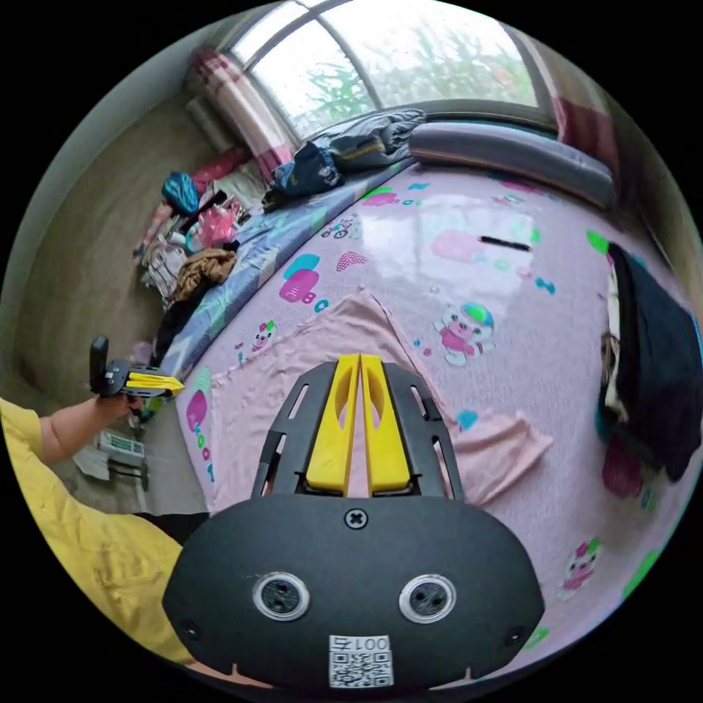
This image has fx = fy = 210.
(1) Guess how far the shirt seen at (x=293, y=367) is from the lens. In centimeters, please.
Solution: 61.8 cm
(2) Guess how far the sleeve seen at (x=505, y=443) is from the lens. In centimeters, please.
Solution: 32.6 cm
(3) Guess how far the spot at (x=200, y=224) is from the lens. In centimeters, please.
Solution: 137.3 cm
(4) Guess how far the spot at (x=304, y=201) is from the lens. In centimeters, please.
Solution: 114.9 cm
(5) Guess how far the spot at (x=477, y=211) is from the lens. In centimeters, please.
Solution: 63.0 cm
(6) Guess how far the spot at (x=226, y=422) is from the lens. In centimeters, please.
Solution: 61.4 cm
